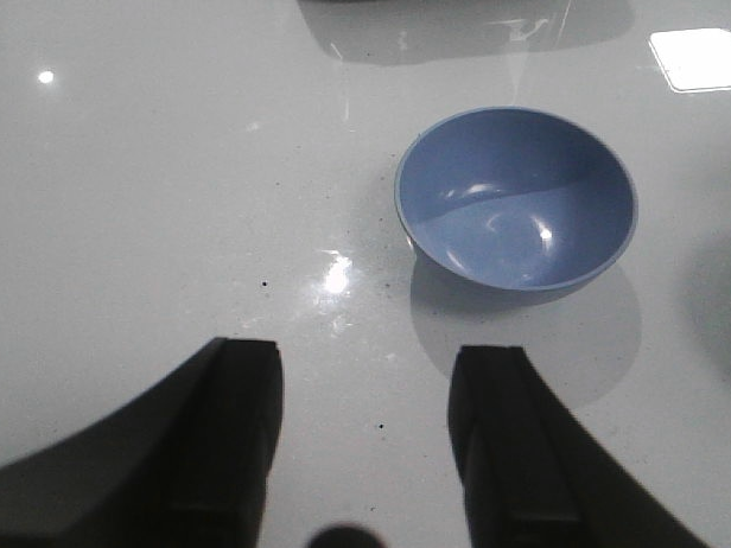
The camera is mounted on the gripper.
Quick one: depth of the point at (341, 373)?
Approximately 33.8 centimetres.
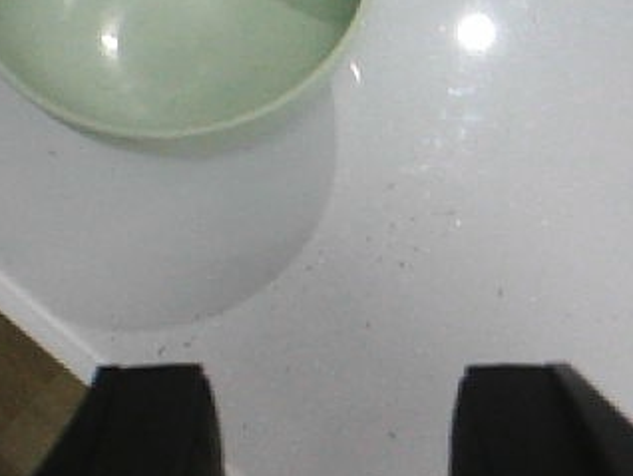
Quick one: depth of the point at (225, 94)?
Approximately 35.2 centimetres.
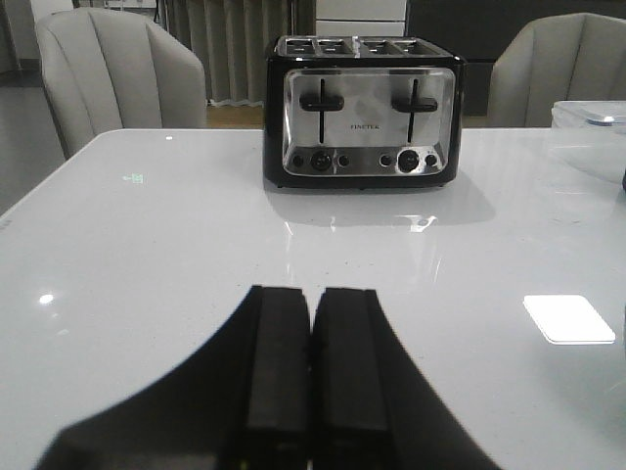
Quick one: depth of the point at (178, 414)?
Approximately 6.7 centimetres.
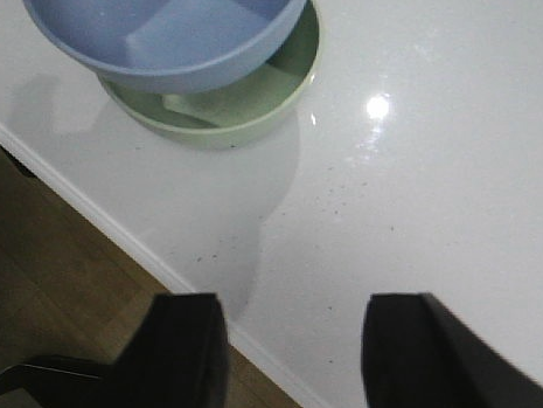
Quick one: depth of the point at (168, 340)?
Approximately 9.3 centimetres.
